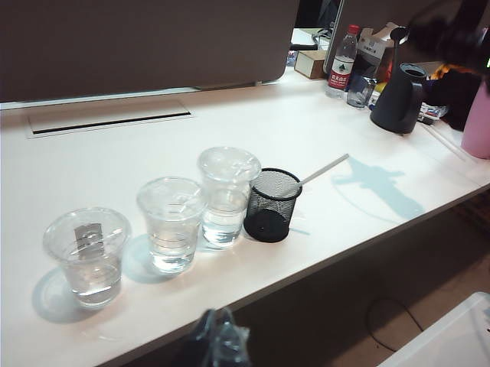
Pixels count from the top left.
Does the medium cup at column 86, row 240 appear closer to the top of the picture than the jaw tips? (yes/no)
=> yes
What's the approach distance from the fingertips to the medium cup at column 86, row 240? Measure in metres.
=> about 0.271 m
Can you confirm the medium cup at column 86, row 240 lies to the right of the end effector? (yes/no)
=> no
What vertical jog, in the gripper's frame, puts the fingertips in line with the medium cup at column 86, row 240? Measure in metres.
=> down by 0.185 m
